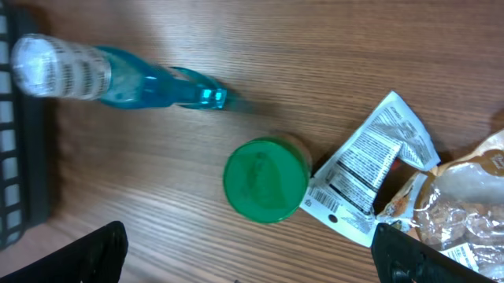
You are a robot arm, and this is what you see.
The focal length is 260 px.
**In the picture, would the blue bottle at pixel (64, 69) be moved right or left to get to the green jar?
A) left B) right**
B) right

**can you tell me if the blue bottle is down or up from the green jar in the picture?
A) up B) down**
A) up

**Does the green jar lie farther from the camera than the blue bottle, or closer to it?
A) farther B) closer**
A) farther

